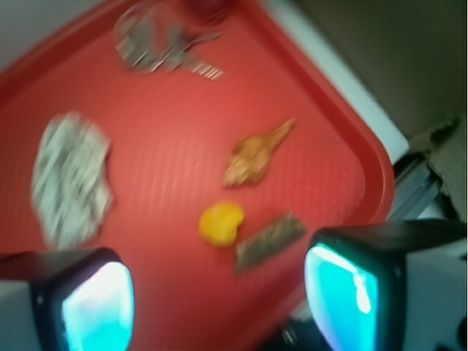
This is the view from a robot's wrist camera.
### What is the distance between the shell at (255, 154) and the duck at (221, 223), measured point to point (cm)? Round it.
6

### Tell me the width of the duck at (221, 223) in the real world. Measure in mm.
28

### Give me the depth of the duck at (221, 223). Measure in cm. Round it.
17

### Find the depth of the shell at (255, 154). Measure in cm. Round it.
18

